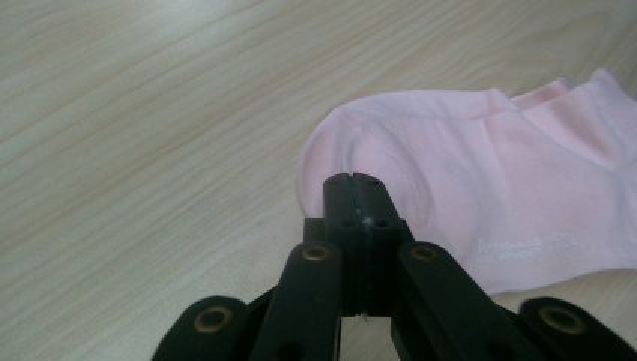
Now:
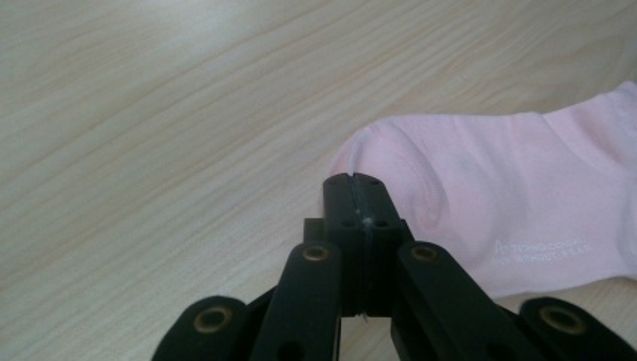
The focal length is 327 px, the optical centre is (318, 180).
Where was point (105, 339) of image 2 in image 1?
[71, 323]
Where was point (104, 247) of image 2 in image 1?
[71, 229]
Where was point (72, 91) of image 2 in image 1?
[39, 70]
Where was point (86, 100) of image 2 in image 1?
[53, 79]
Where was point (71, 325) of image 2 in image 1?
[34, 310]
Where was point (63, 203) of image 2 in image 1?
[28, 185]
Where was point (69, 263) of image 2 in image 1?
[34, 247]
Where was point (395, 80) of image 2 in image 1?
[376, 57]
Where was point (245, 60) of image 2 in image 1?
[221, 38]
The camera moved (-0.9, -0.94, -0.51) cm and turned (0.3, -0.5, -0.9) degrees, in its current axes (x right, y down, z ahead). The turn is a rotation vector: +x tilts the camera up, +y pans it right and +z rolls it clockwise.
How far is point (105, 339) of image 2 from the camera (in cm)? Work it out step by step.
Same point in image 1: (71, 323)
Lens distortion: small
Without the rotation = (71, 323) rotated by (-0.3, 0.5, 0.9) degrees = (73, 320)
Disparity in x = 73 - 105 = -32 px
Pixels from centre = 73 - 318 = -245 px
Depth = (focal length * move right - pixels from centre * move ahead) / disparity = (327 * (-0.9) - (-245) * (-0.51)) / (-32) = (-294.3 - 124.95) / (-32) = -419.25 / (-32) = 13.1 cm
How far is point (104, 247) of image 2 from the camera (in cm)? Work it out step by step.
Same point in image 1: (71, 229)
Lens distortion: small
Without the rotation = (71, 229) rotated by (-0.3, 0.5, 0.9) degrees = (75, 227)
Disparity in x = 75 - 104 = -29 px
Pixels from centre = 75 - 318 = -243 px
Depth = (focal length * move right - pixels from centre * move ahead) / disparity = (327 * (-0.9) - (-243) * (-0.51)) / (-29) = (-294.3 - 123.93) / (-29) = -418.23 / (-29) = 14.4 cm
